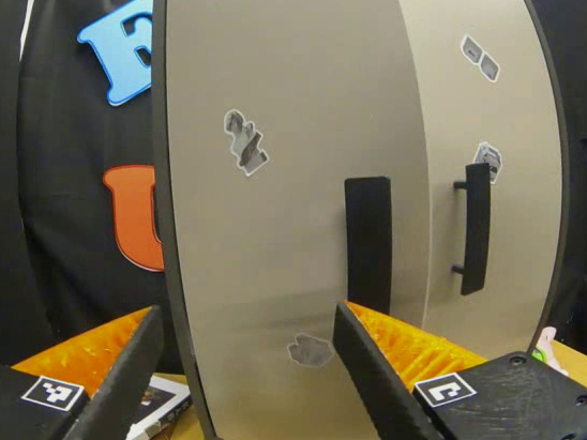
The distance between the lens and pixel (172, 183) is 31.9 cm.
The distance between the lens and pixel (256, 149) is 28.0 cm.
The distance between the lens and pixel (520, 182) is 29.6 cm.
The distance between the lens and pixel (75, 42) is 68.9 cm.
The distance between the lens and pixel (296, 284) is 29.2 cm.
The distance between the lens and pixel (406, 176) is 24.2 cm.
